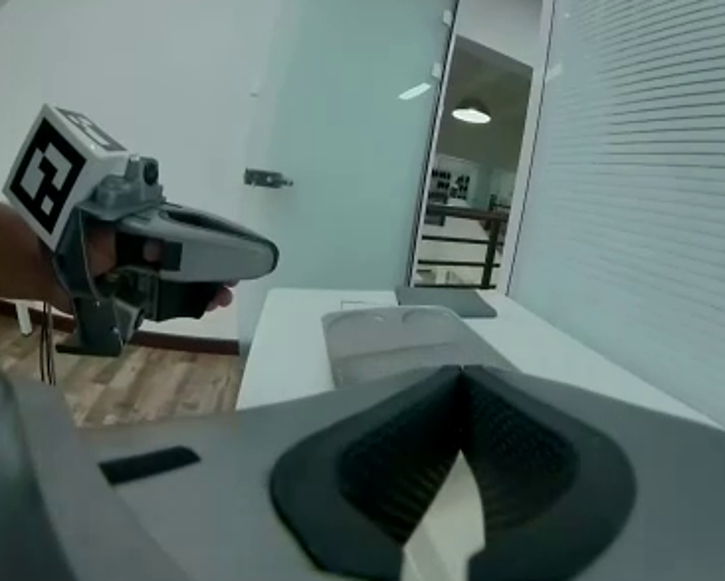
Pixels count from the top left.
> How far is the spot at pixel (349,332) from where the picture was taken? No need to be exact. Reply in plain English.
I'd say 385 millimeters.
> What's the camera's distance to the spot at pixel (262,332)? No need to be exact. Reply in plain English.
518 millimeters or so.
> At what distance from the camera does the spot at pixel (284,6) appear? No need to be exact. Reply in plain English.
Close to 1078 millimeters.
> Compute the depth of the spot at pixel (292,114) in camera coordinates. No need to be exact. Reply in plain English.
That's 1287 millimeters.
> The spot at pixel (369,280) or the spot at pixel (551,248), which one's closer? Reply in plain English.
The nearer one is the spot at pixel (551,248).
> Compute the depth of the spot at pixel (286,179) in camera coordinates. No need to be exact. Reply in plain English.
Close to 1372 millimeters.
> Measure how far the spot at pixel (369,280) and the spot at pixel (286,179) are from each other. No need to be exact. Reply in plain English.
Approximately 672 millimeters.
